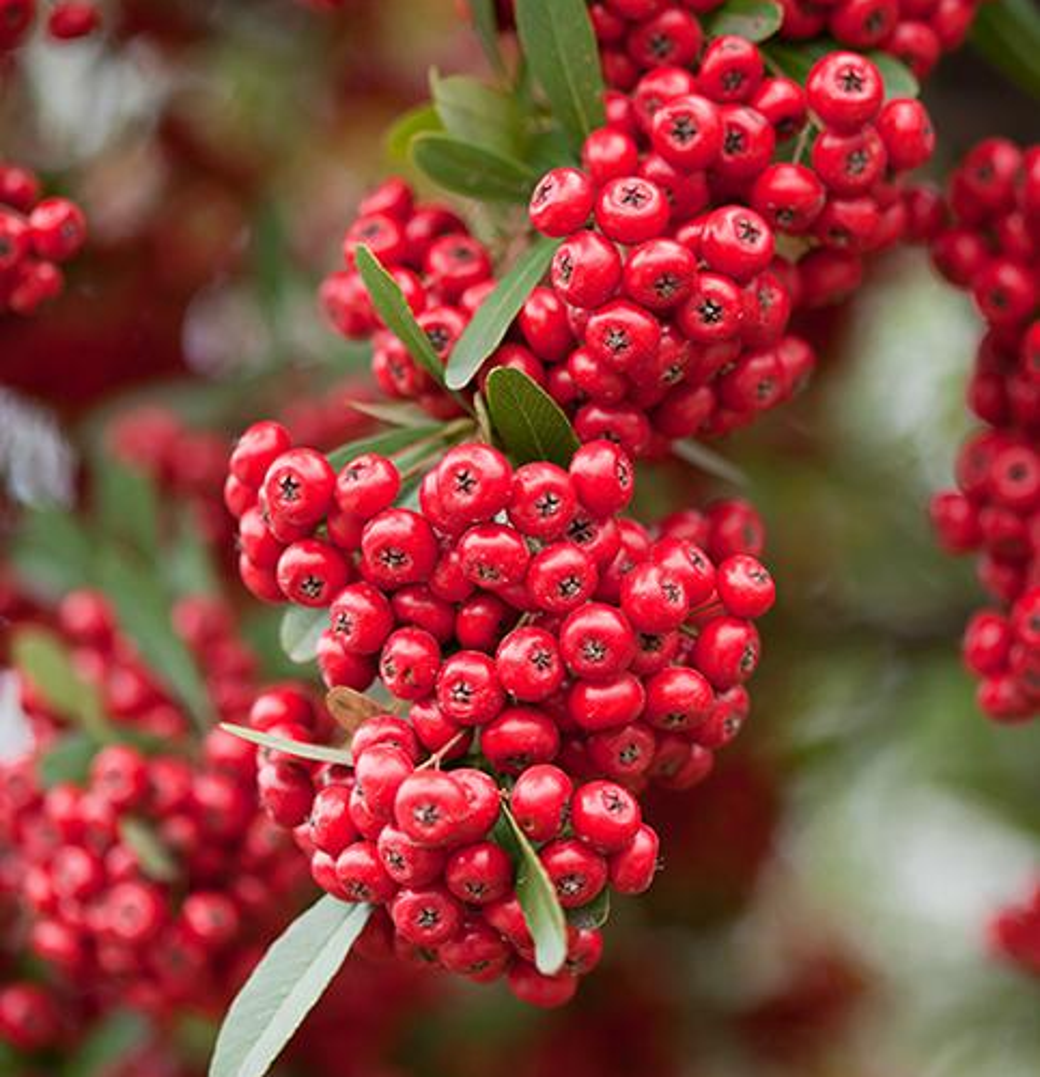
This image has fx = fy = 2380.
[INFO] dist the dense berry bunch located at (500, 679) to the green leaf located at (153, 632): 4.0 inches
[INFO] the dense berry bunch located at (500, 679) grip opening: 1.9 inches
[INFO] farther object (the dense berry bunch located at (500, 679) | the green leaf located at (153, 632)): the green leaf
